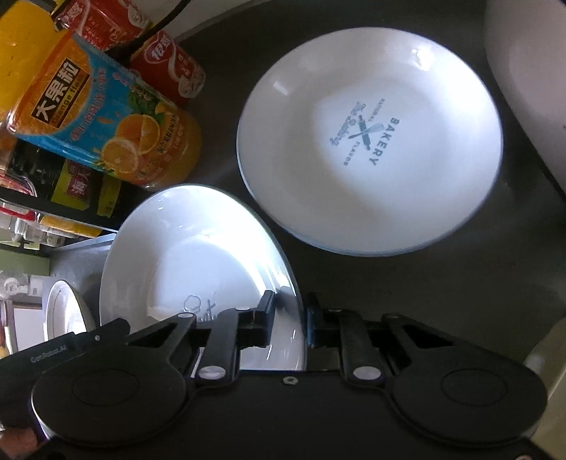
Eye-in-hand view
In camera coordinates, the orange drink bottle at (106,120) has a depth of 0.133 m.
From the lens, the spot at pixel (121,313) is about 0.198 m away.
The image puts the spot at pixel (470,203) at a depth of 0.117 m.
